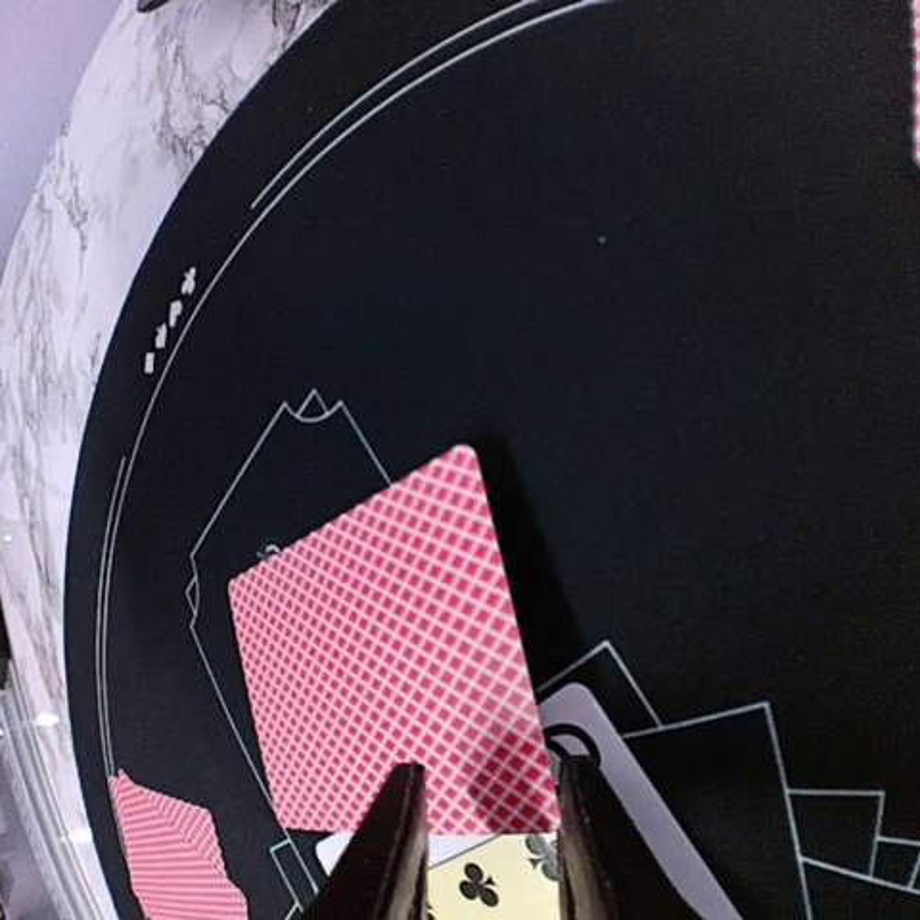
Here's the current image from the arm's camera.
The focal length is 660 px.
Operator: Would the tool's pointing direction hit within 0.4 in of the red-backed card seen at x=380, y=650?
1) No 2) Yes
Robot: 1) No
